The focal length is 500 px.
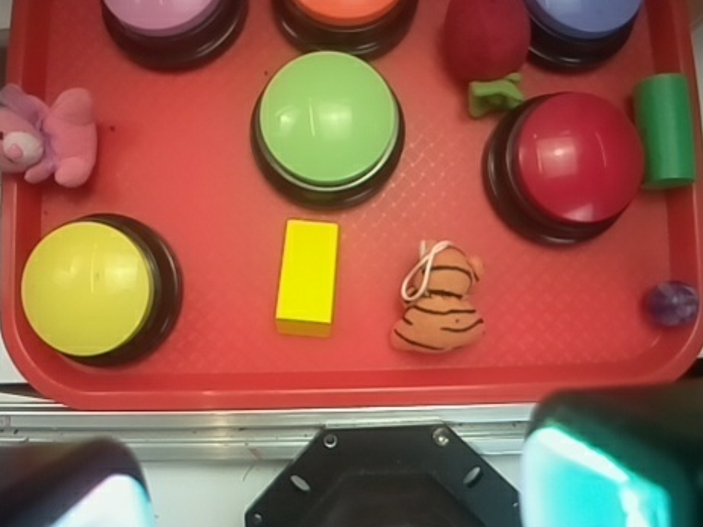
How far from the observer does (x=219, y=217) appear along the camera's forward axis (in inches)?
12.05

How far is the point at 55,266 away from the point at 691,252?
371mm

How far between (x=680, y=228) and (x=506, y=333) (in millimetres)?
129

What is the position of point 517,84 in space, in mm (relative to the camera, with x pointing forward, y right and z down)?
(305, 100, -108)

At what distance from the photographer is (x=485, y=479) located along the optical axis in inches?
10.85

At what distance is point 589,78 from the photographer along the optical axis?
317 mm

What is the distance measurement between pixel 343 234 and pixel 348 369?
82 millimetres

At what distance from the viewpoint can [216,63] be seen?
1.036 feet

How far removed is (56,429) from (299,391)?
0.525ft

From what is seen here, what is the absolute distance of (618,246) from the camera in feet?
1.017

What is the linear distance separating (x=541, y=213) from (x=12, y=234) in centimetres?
31.0

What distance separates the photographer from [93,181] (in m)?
0.307

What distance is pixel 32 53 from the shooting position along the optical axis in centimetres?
30.8

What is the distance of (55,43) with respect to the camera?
0.317 m

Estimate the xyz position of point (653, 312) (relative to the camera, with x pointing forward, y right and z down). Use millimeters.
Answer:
(299, 184, 29)

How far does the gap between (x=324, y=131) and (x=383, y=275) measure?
90 millimetres

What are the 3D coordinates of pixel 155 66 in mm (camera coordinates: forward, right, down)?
(310, -122, -123)

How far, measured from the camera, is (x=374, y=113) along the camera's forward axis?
0.920 ft
